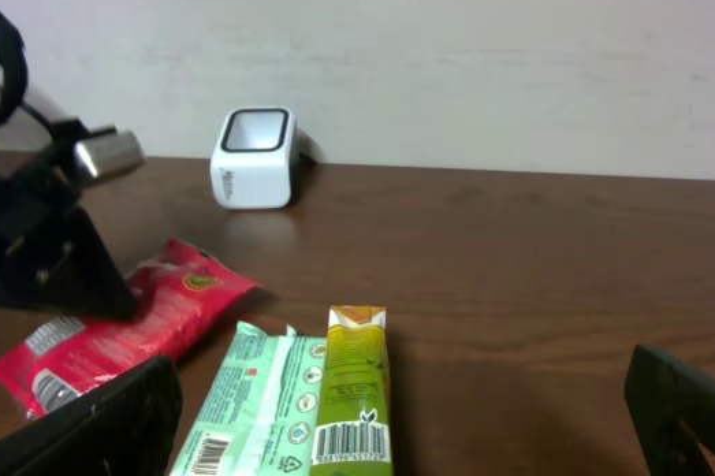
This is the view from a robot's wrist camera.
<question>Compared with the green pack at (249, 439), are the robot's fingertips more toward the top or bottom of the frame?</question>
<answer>Top</answer>
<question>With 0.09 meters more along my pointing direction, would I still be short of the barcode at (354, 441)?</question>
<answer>Nope</answer>
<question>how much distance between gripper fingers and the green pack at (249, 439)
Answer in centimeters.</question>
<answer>18.6 centimeters</answer>
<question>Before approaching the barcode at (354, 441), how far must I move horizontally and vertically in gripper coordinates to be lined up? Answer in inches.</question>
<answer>Left: 0.7 inches; down: 4.0 inches</answer>
